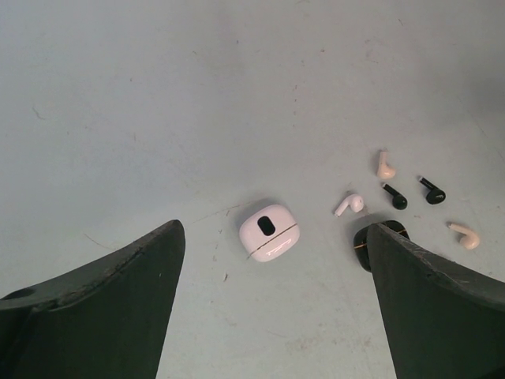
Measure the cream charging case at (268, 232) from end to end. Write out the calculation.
Real size ≈ 5.2 cm
Edges: (245, 247), (293, 218)
Apparent size = √((293 − 245)² + (247 − 218)²) = 56 px
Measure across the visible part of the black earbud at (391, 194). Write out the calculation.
Real size ≈ 3.1 cm
Edges: (383, 185), (405, 208)
Apparent size = √((405 − 383)² + (208 − 185)²) = 32 px
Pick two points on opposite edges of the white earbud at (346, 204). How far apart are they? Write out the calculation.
Real size ≈ 2.5 cm
Edges: (337, 207), (363, 201)
Apparent size = √((363 − 337)² + (207 − 201)²) = 27 px
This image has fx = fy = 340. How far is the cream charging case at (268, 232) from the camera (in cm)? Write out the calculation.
Distance from the camera = focal length × real size ÷ apparent size = 340 × 5.2 ÷ 56 = 31.6 cm
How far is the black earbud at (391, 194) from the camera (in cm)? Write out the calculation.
Distance from the camera = focal length × real size ÷ apparent size = 340 × 3.1 ÷ 32 = 32.9 cm
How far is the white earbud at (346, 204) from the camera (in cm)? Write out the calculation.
Distance from the camera = focal length × real size ÷ apparent size = 340 × 2.5 ÷ 27 = 31.5 cm
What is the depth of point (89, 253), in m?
0.323
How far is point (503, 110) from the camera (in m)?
0.381
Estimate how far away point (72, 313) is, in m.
0.073
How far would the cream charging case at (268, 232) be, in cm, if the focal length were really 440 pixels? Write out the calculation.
Distance from the camera = focal length × real size ÷ apparent size = 440 × 5.2 ÷ 56 = 40.9 cm
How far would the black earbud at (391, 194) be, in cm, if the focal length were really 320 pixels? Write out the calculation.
Distance from the camera = focal length × real size ÷ apparent size = 320 × 3.1 ÷ 32 = 31.0 cm
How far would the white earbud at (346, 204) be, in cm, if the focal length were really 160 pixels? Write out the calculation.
Distance from the camera = focal length × real size ÷ apparent size = 160 × 2.5 ÷ 27 = 14.8 cm
